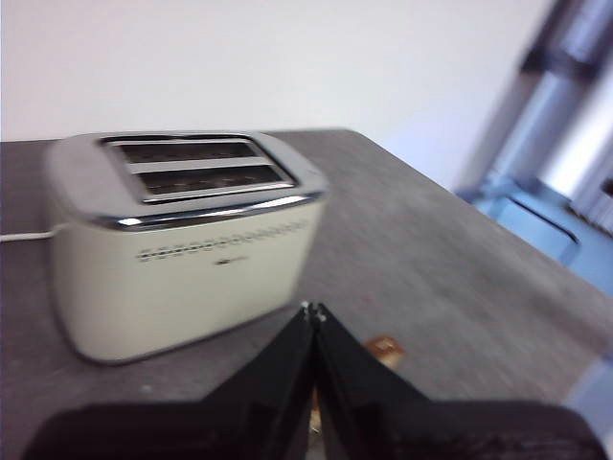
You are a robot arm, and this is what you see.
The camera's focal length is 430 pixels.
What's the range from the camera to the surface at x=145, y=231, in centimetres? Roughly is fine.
33
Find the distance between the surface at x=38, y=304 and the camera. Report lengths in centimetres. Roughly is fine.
46
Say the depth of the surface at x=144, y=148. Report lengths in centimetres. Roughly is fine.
43
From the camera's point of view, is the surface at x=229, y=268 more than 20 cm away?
Yep.
